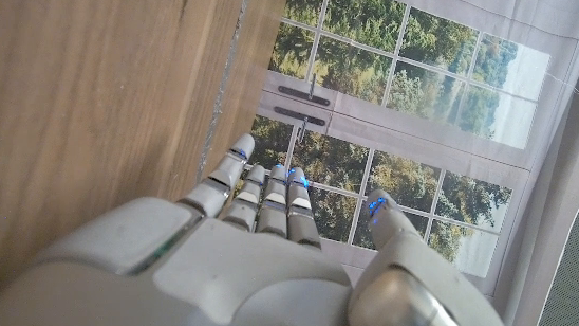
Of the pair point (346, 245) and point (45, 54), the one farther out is point (346, 245).
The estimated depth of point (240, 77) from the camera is 36.9 cm.
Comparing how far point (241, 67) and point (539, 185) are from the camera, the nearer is point (241, 67).
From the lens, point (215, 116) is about 30.8 cm away.
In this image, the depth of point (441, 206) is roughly 57.2 cm.
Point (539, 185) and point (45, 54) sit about 89.1 cm from each other.
